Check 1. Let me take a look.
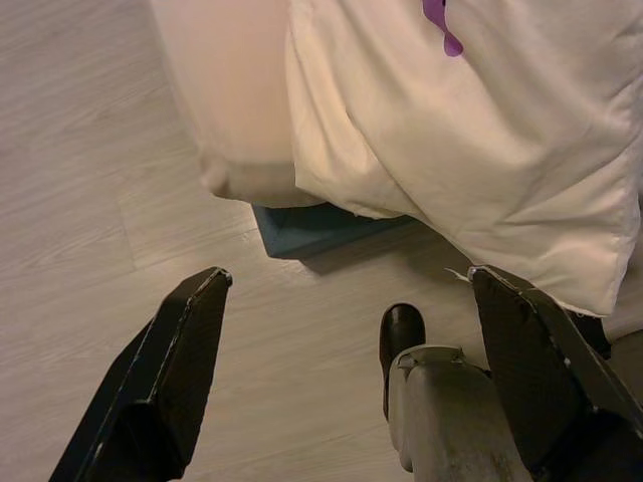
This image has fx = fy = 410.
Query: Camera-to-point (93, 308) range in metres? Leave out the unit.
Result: 0.789
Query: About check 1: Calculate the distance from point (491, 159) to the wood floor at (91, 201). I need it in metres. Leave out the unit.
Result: 0.849
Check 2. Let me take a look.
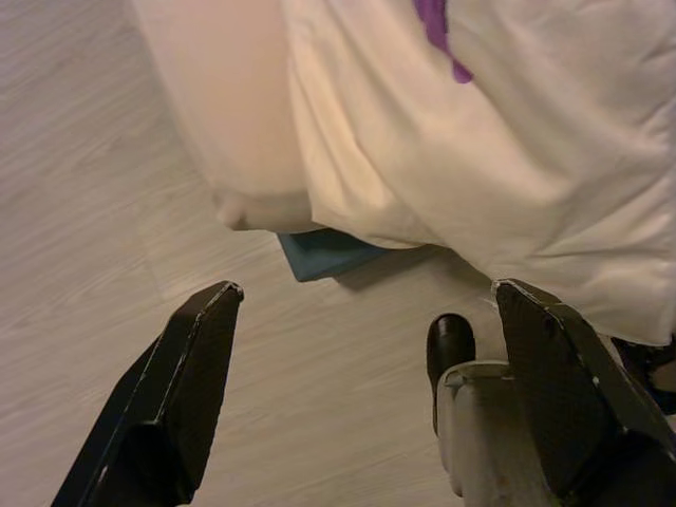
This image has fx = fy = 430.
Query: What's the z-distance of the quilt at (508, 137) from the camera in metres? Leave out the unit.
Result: 0.159
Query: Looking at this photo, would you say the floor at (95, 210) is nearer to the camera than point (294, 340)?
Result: No.
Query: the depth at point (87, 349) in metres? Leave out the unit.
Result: 0.839
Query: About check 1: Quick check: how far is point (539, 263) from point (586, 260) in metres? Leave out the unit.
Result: 0.021
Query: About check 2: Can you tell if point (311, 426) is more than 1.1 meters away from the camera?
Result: No.
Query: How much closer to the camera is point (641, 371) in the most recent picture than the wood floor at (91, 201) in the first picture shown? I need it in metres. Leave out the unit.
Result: 0.277
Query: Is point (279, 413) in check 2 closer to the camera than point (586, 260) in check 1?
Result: No.
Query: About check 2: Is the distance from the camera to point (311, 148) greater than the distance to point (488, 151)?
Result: Yes.
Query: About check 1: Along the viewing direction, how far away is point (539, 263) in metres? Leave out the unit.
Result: 0.211
